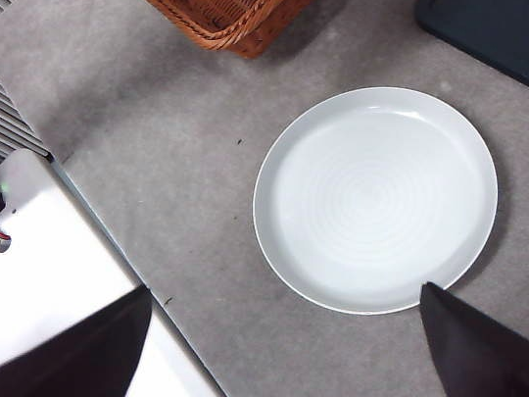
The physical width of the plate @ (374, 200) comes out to 18 cm.
